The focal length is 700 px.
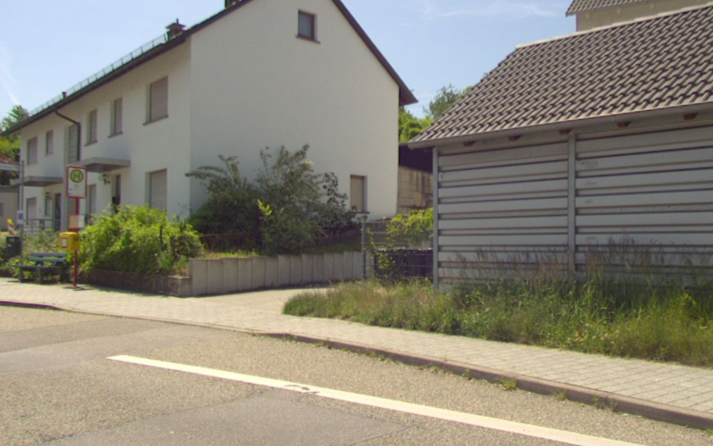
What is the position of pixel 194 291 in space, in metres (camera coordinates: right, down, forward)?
(-3.46, 1.43, 15.19)

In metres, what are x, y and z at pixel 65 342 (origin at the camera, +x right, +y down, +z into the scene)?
(-4.01, 1.60, 9.84)

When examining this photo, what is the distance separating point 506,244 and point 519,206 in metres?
0.60

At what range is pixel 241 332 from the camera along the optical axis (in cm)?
1036

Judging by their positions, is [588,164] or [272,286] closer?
[588,164]

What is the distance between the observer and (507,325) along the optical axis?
8.71m

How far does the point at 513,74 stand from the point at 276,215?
348 inches

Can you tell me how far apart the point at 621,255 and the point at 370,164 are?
16278mm

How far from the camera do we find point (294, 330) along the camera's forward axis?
9838 mm

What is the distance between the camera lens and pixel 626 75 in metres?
9.59

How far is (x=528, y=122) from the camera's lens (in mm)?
9449

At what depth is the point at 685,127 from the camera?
8412 mm

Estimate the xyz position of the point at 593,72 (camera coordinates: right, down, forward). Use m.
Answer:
(3.51, -2.15, 10.24)

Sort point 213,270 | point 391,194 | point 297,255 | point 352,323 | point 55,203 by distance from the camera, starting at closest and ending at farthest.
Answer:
point 352,323, point 213,270, point 297,255, point 391,194, point 55,203

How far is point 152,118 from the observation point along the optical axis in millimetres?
22342

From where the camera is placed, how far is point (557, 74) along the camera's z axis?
10.9 metres

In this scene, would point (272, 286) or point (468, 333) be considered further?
point (272, 286)

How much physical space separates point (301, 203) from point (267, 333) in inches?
437

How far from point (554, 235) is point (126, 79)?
18.2m

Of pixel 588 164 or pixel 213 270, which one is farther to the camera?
pixel 213 270

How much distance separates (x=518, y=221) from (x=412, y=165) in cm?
2182

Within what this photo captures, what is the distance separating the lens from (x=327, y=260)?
19516 millimetres

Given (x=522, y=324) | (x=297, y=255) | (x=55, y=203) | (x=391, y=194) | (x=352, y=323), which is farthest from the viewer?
(x=55, y=203)
